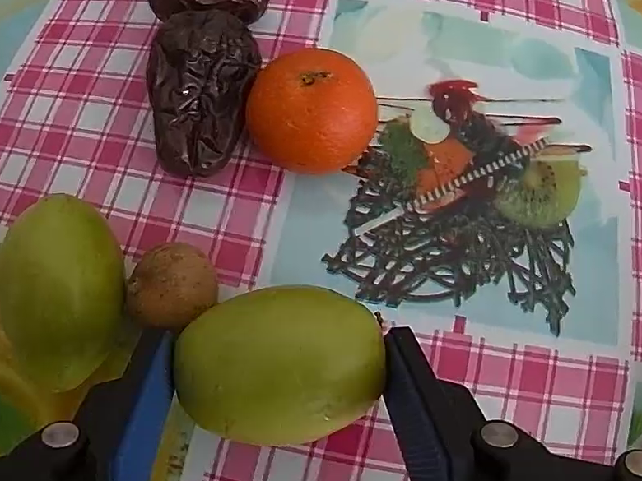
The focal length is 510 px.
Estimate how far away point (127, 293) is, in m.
0.132
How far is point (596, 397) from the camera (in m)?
0.124
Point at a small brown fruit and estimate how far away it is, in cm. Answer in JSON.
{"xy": [173, 284], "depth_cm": 12.7}
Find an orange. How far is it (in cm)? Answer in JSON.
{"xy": [309, 117], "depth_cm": 13.7}
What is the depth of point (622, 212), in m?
0.146
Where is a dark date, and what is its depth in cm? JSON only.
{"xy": [204, 58], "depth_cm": 14.8}
